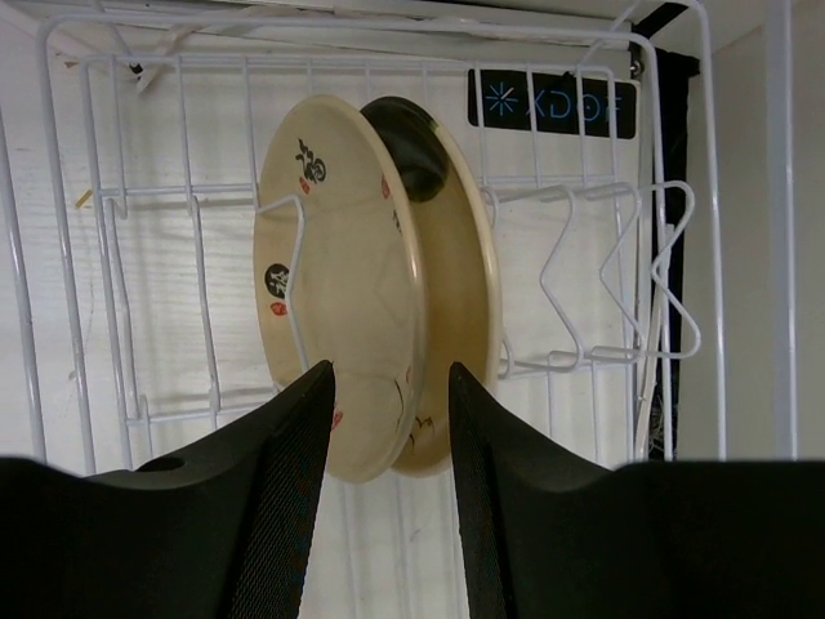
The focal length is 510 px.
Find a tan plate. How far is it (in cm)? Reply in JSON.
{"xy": [356, 308], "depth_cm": 19.5}
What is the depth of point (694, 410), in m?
0.334
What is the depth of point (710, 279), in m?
0.323
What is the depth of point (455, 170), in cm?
15.4
